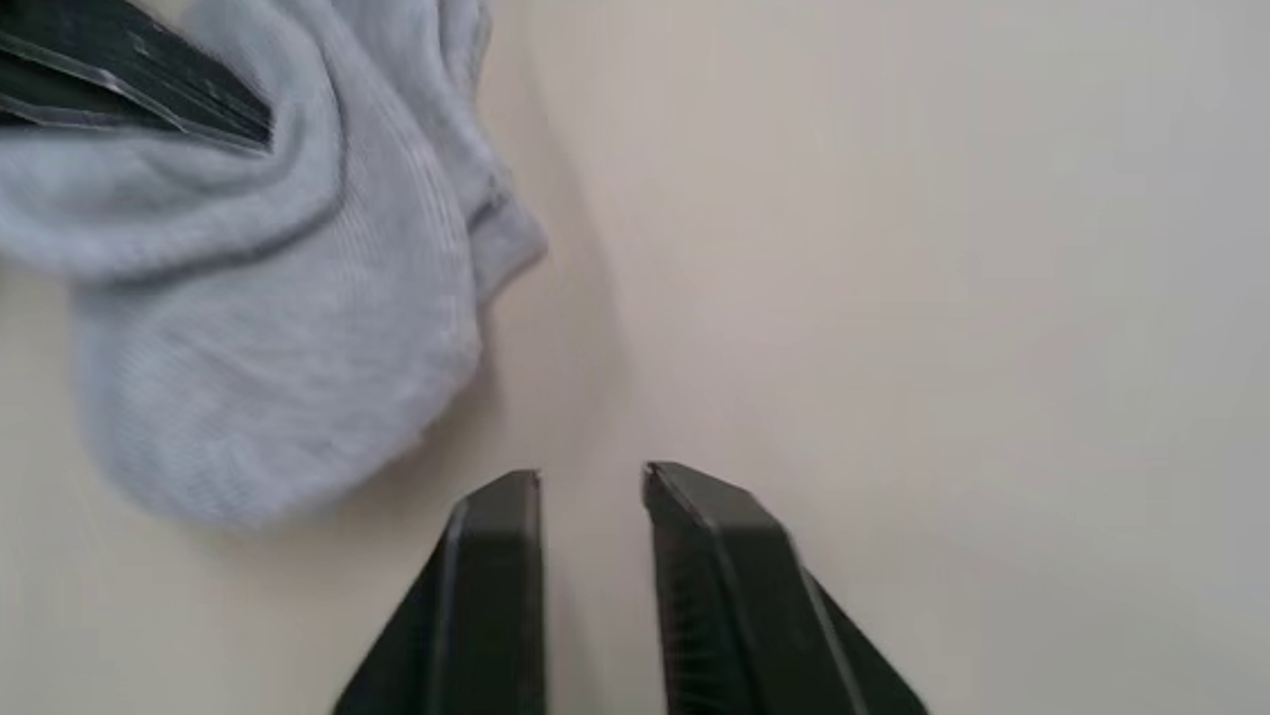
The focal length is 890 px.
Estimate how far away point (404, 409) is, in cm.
12.5
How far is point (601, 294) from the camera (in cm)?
14.5
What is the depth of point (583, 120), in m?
0.165
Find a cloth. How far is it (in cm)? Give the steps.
Position in the image: (274, 307)
Edges: (74, 351), (477, 120)
Size in the image = sqrt((477 - 74)**2 + (351 - 120)**2) = 465 px
True size ~ 7.6 cm
Distance from the camera = focal length * true size / size in the image = 890 * 7.6 / 465 = 14.5 cm
